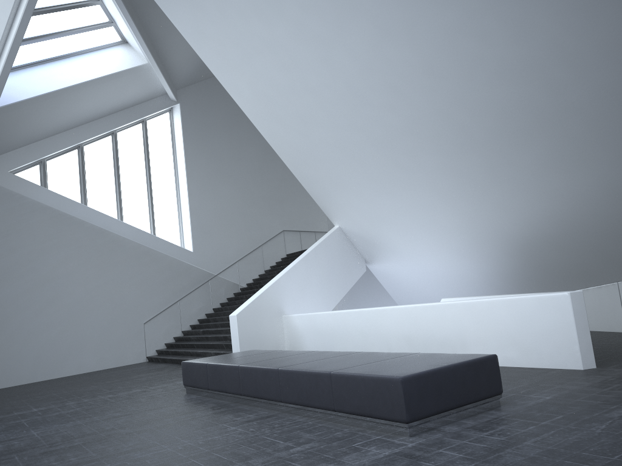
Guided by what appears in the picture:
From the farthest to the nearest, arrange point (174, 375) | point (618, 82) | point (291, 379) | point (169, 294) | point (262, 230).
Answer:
point (262, 230) > point (169, 294) > point (174, 375) > point (618, 82) > point (291, 379)

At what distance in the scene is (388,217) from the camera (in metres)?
15.0

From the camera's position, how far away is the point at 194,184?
68.6ft

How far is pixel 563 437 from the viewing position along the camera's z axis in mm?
4565

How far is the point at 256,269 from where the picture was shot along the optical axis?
22676mm

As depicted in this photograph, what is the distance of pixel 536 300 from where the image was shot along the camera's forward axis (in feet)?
26.5

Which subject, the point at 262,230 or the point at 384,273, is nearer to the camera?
the point at 384,273

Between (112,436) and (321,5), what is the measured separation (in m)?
7.44

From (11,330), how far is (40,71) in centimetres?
739

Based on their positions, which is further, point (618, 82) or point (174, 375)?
point (174, 375)

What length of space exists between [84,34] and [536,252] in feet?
46.1

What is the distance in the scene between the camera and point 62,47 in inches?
624

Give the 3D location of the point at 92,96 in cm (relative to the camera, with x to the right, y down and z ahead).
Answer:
(-685, -429, 1689)

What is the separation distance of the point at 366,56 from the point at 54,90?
32.7ft

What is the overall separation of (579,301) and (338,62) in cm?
602

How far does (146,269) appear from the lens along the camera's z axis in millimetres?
18643

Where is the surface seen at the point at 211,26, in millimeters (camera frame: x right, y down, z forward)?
(-2202, -4558, 11872)

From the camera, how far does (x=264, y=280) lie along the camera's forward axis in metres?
21.7

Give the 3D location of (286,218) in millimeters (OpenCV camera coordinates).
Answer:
(-1128, -655, 24700)

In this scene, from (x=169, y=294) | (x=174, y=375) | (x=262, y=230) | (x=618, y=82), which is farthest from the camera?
(x=262, y=230)

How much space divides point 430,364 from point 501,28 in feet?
16.0

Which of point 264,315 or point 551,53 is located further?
point 264,315

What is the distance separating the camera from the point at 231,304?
20134mm
